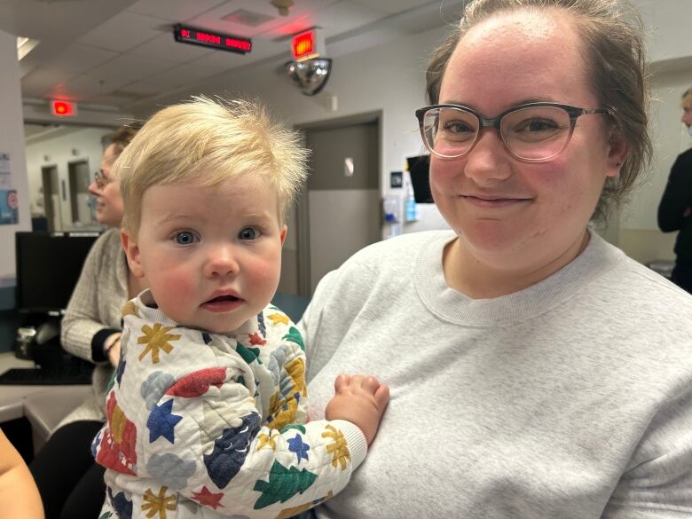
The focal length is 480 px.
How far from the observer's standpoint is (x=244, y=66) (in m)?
5.76

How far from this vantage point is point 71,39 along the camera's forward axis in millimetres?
4543

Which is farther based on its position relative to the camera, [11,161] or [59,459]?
[11,161]

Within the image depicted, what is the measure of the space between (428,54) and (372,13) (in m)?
3.25

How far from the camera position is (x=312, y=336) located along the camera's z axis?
3.65ft

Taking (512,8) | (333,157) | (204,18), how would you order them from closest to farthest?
1. (512,8)
2. (204,18)
3. (333,157)

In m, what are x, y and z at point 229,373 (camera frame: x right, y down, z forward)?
(-0.17, 0.17, 0.71)

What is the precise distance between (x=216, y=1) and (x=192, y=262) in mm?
3739

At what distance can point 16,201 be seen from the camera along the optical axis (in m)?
4.34

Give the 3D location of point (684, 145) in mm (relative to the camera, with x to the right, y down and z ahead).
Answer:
(2178, -731, 3107)

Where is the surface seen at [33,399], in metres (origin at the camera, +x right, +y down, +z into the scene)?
(-1.26, 0.56, 1.94)

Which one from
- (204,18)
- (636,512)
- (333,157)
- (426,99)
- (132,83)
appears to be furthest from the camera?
(132,83)

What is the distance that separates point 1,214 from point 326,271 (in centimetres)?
325

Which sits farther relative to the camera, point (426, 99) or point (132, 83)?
point (132, 83)

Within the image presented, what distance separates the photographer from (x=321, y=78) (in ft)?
15.2

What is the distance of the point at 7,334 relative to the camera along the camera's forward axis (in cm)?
249

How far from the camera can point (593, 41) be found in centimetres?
75

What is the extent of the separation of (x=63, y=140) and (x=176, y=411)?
462 inches

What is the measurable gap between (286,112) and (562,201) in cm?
544

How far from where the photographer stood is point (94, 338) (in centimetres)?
164

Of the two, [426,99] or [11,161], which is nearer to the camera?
[426,99]

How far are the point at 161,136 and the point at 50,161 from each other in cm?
1239

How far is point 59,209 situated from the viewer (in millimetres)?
11227
